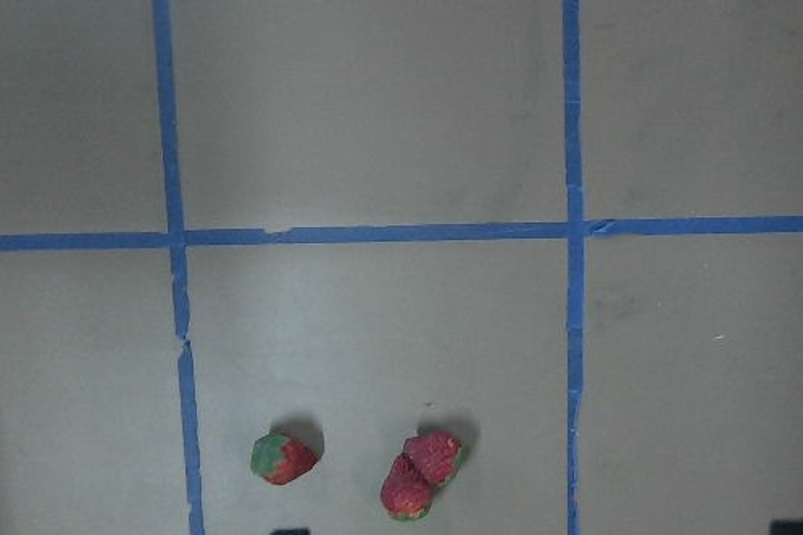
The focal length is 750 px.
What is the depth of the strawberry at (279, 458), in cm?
45.5
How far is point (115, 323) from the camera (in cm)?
46.6
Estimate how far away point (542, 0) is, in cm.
44.1
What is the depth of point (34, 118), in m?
0.45
